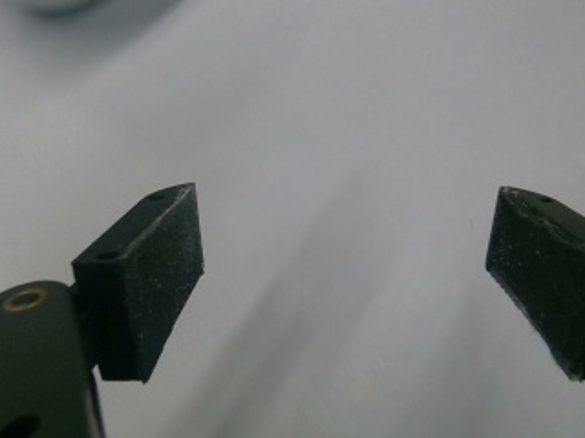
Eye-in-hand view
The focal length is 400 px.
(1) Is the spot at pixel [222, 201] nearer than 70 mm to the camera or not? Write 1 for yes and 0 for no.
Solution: 0
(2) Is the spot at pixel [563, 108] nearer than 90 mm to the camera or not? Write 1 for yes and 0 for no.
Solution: 0
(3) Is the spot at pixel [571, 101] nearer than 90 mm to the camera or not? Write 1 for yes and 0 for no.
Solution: 0
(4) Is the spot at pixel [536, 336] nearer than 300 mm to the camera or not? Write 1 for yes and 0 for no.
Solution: 1
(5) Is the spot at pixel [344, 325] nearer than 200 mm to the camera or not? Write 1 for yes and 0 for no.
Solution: 1
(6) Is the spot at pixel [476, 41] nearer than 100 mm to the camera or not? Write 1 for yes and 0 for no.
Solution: 0
